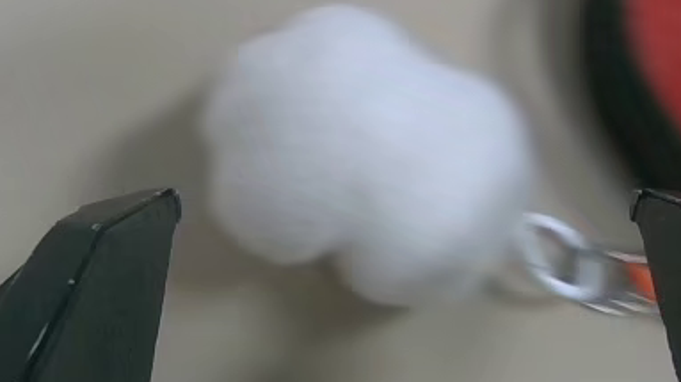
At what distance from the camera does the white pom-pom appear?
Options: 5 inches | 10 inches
5 inches

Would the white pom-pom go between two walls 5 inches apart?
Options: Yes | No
Yes

